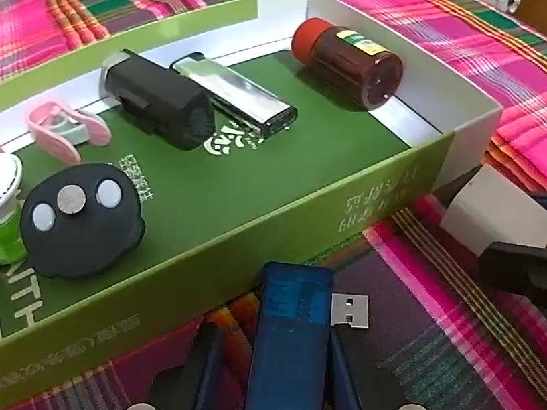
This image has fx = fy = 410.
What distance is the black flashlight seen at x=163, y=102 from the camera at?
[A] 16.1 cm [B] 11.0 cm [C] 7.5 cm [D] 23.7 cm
A

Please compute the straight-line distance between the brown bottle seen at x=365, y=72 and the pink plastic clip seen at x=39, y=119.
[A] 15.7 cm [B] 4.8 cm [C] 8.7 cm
A

